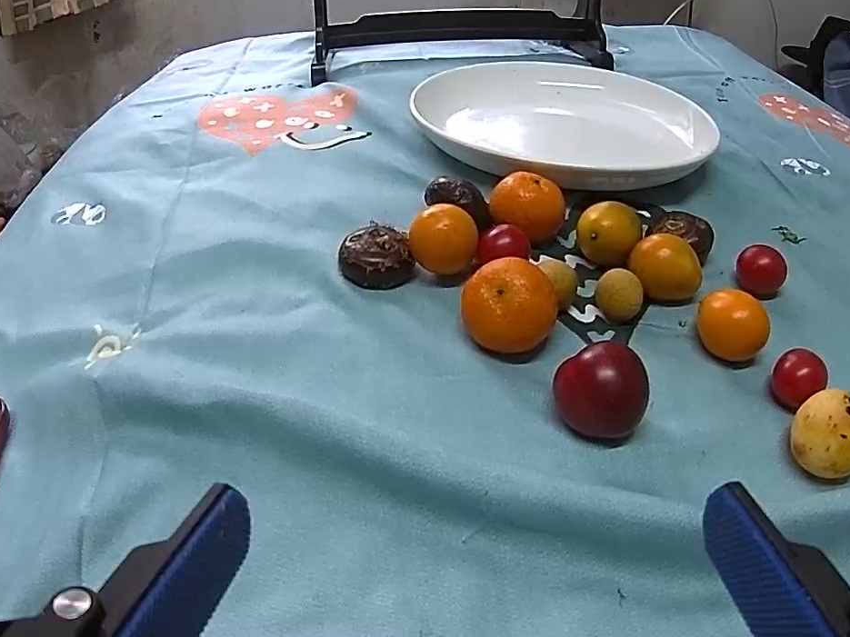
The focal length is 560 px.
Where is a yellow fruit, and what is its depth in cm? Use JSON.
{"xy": [609, 227], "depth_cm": 29.8}
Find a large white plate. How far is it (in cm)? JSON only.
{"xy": [578, 125], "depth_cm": 46.6}
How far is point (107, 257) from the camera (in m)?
0.31
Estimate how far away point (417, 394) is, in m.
0.24
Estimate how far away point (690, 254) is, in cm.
28.3
